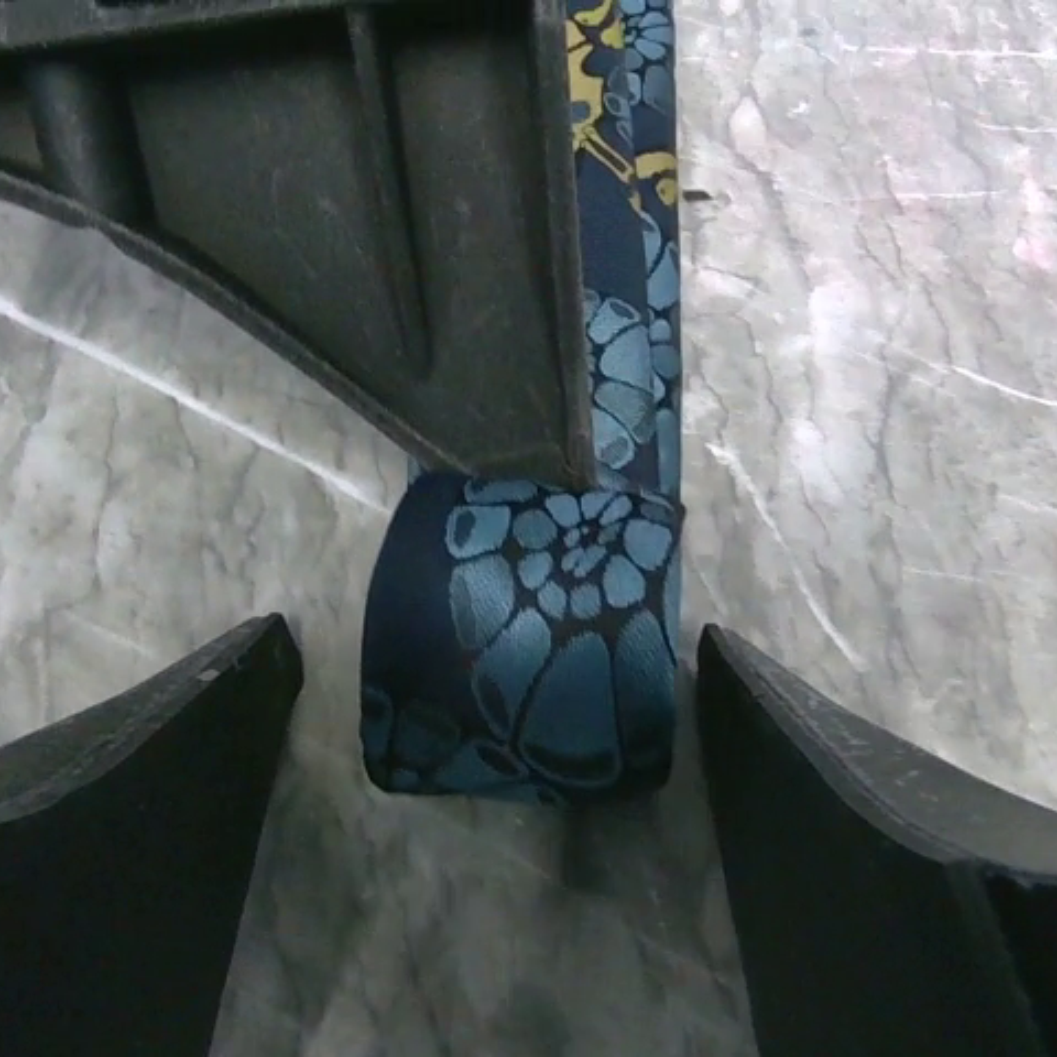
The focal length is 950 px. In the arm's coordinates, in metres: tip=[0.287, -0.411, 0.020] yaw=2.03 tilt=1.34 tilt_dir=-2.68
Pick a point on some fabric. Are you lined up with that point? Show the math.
Fabric: pixel (522, 606)
Spot straight below the gripper: (493, 658)
Gap right in the picture ≈ 0.005 m
Gap up in the picture ≈ -0.007 m, ignoring height (the point only appears above the landing spot because of the viewpoint)
Picture right, in the arm's axes = (cos(yaw), sin(yaw)) = (cos(2.03), sin(2.03)) = (-0.443, 0.896)
Picture up, in the arm's axes = (-sin(yaw), cos(yaw)) = (-0.896, -0.443)
Move = gap right · picture right + gap up · picture up = 0.005 · (-0.443, 0.896) + (-0.007) · (-0.896, -0.443) = (0.004, 0.008) m
Target = tip + move = (0.287, -0.411) + (0.004, 0.008) = (0.291, -0.403) m
Distance to move = √(0.004² + 0.008²) = 0.009 m
Lined up (within 0.02 m)? 0.009 < 0.02, so yes
